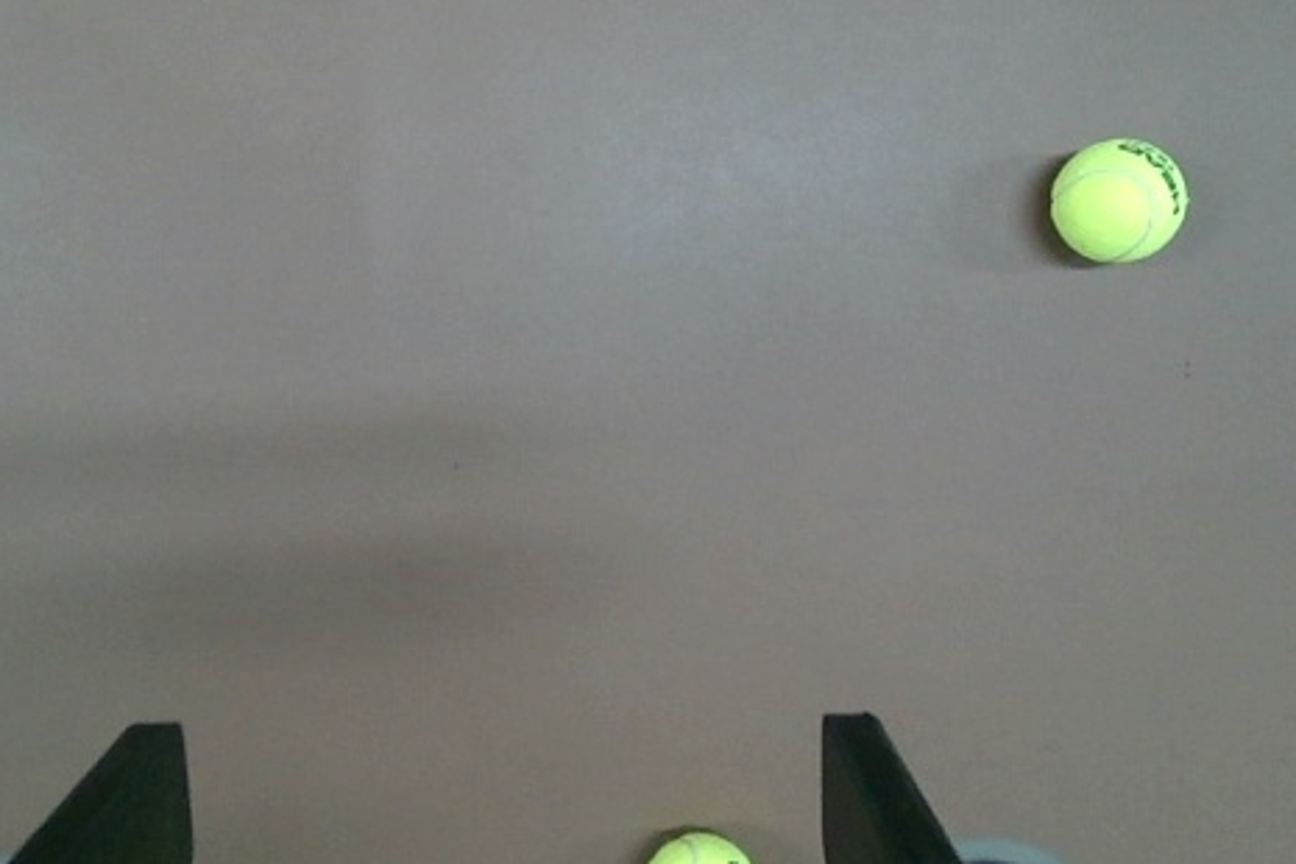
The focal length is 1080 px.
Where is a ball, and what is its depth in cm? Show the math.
Location: (1119, 199)
Edges: (1120, 140), (1120, 260)
Size in pixels = 260 - 140 = 120 px
Actual size ≈ 6.4 cm
Depth = focal length × actual size / size in pixels = 1080 × 6.4 / 120 = 57.6 cm
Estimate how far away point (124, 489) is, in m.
0.619
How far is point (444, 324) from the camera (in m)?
0.616
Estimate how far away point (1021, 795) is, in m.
0.646
